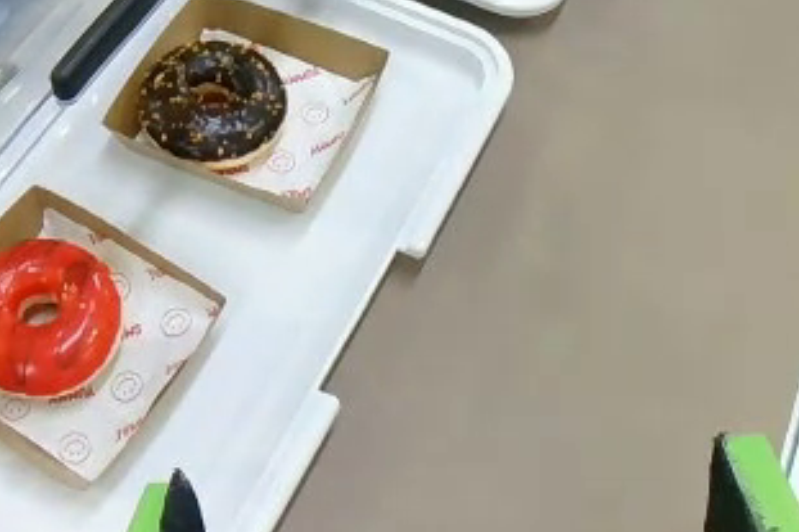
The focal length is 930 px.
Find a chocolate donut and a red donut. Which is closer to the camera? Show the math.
Chocolate donut: at (211, 98), depth ≈ 57.4 cm
Red donut: at (42, 312), depth ≈ 49.3 cm
Comparison: 49.3 < 57.4
Answer: red donut
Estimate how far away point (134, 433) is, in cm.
47.1
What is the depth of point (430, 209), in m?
0.55
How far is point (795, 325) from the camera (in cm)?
55.2
